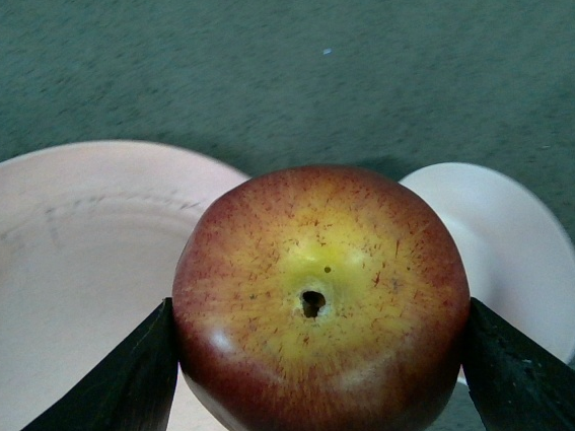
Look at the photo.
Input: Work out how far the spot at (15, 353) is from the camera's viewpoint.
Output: That's 18.5 cm.
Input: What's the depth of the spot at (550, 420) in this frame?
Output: That's 6.9 cm.
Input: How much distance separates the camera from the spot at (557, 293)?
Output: The camera is 21.9 cm from the spot at (557, 293).
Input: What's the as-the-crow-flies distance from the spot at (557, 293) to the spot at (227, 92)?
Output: Approximately 22.9 cm.
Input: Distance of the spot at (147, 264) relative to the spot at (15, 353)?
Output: Roughly 7.3 cm.
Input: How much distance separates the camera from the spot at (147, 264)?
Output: The spot at (147, 264) sits about 21.3 cm away.
